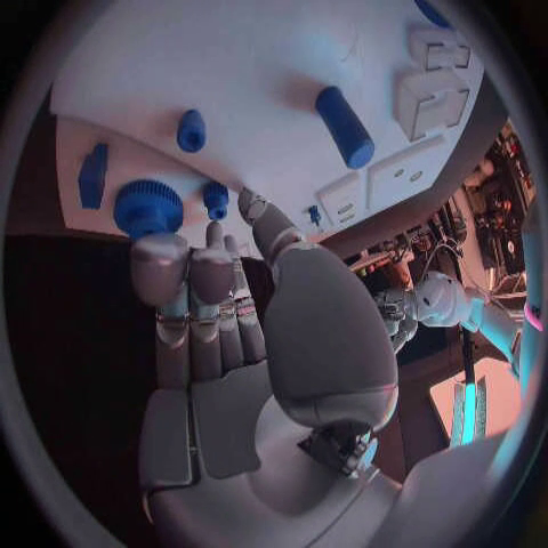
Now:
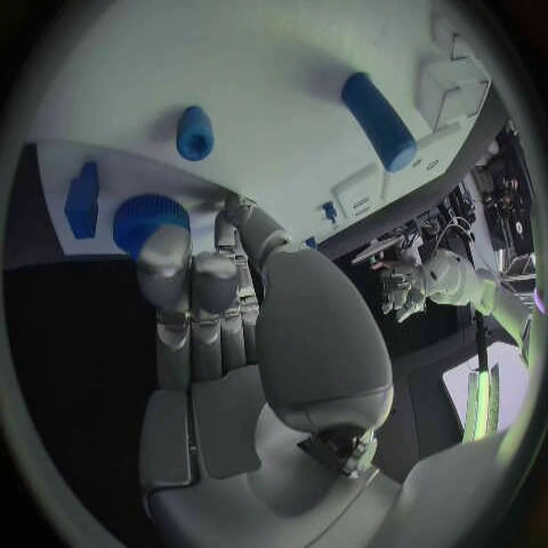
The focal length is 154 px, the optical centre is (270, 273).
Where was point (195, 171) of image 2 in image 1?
[191, 163]
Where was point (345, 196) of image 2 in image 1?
[329, 201]
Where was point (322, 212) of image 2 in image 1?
[308, 216]
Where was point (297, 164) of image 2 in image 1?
[280, 166]
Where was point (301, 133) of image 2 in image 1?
[283, 137]
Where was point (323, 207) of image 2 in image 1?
[309, 210]
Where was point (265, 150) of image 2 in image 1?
[251, 150]
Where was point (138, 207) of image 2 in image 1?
[139, 189]
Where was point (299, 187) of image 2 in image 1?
[284, 188]
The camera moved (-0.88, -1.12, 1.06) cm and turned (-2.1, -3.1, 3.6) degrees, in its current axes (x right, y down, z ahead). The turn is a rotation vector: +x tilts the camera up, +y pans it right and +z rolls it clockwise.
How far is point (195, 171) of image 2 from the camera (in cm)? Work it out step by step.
In image 1: (191, 163)
Lens distortion: too large to triangulate
Depth by eye ≈ 6.9 cm
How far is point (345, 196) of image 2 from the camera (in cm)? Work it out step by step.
In image 1: (329, 201)
Lens distortion: too large to triangulate
Depth by eye ≈ 14.6 cm
